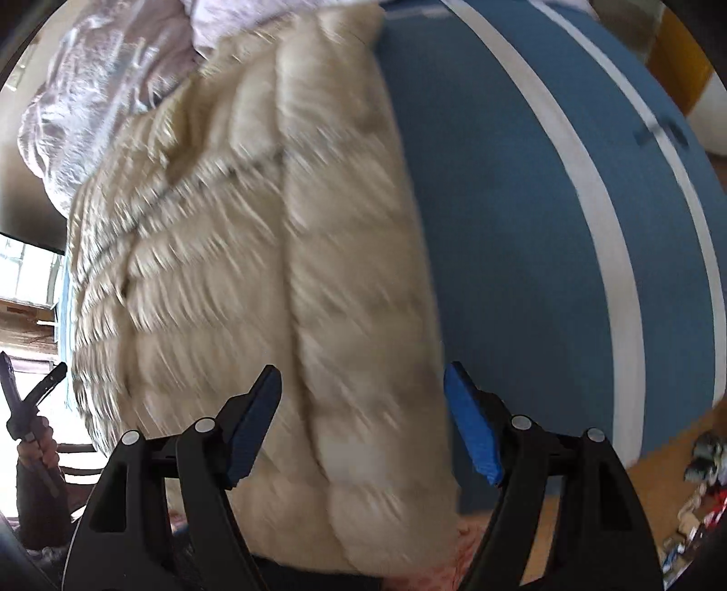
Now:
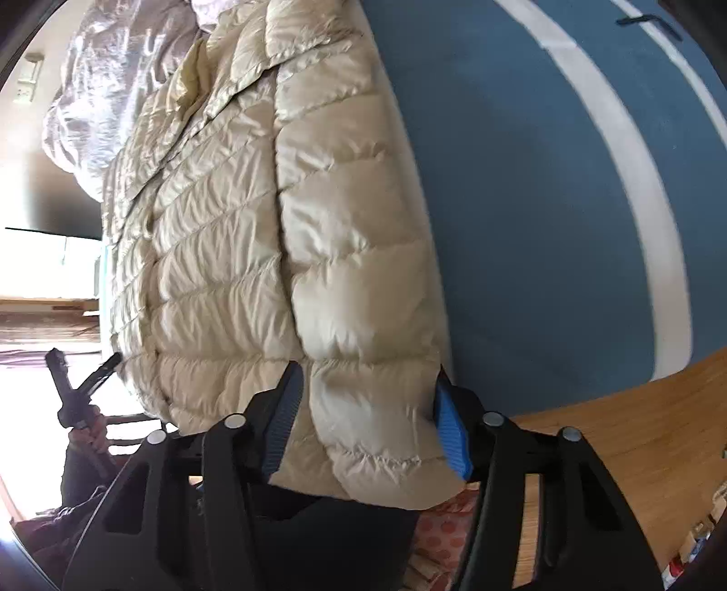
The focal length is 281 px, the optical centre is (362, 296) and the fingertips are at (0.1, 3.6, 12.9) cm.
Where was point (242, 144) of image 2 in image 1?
[243, 240]
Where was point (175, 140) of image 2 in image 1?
[157, 198]
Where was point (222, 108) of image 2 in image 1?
[218, 181]
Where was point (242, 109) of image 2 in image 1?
[242, 191]
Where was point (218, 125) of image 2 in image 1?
[211, 200]
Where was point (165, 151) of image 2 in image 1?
[145, 207]
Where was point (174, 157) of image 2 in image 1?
[154, 216]
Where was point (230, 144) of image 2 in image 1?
[226, 233]
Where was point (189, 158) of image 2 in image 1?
[173, 229]
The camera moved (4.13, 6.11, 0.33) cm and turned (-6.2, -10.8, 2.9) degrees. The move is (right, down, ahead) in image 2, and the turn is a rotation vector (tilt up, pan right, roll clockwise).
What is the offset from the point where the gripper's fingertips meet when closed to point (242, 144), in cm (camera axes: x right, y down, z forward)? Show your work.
Same point in image 1: (243, 240)
Lens distortion: too large to triangulate
Depth by eye: about 13.8 cm
Right of the camera: about -7.1 cm
Down from the camera: about -9.0 cm
From the fingertips = (right, down, depth) - fingertips = (-7.1, -9.0, 13.8) - (0.1, 3.6, 12.9) = (-7.2, -12.6, 0.9) cm
Would closing now pinch that exact spot? no
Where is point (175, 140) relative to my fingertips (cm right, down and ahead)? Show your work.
Same point in image 1: (157, 198)
Lens distortion: too large to triangulate
Depth by eye: about 17.4 cm
Right of the camera: about -16.3 cm
Down from the camera: about -13.5 cm
From the fingertips = (right, down, depth) - fingertips = (-16.3, -13.5, 17.4) - (0.1, 3.6, 12.9) = (-16.4, -17.1, 4.5) cm
Would closing now pinch that exact spot? no
